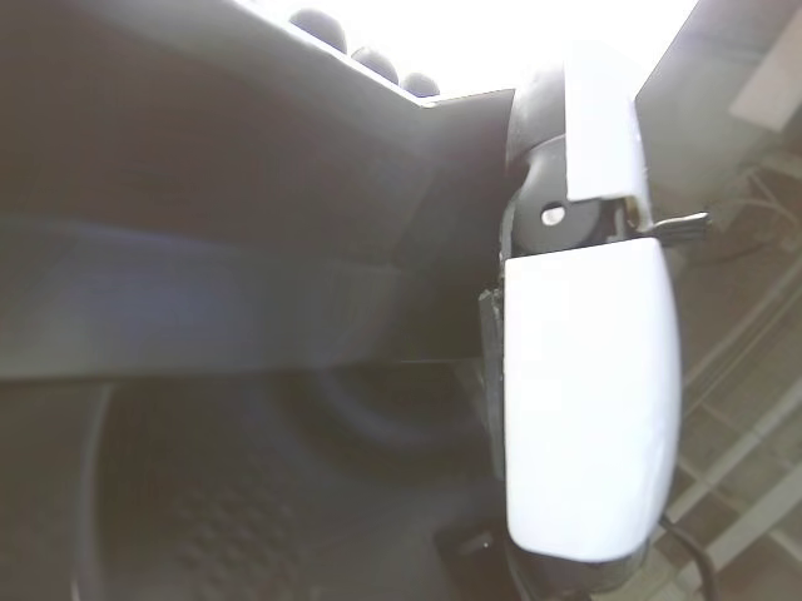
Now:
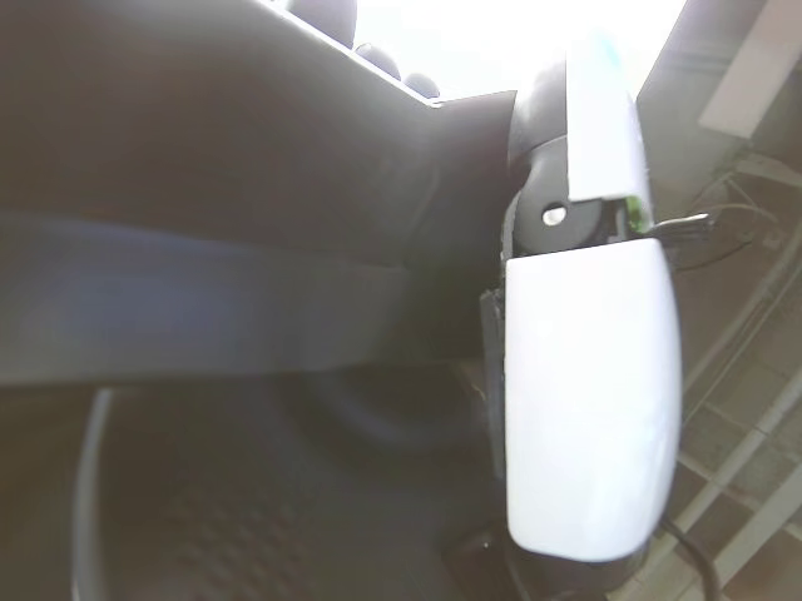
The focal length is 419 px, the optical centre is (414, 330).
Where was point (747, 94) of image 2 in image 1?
[782, 84]
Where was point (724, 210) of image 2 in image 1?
[745, 208]
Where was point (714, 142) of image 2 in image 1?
[742, 134]
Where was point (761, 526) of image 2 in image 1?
[745, 530]
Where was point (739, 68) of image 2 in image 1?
[777, 56]
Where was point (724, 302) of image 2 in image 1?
[733, 302]
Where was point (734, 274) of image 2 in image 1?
[747, 275]
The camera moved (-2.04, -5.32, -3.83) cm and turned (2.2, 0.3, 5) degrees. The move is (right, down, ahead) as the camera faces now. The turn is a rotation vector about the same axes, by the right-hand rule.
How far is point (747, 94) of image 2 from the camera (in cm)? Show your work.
In image 1: (782, 84)
Lens distortion: too large to triangulate
Depth by eye ≈ 154.9 cm
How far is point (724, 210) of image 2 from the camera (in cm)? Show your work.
In image 1: (745, 208)
Lens distortion: too large to triangulate
Depth by eye ≈ 187.5 cm
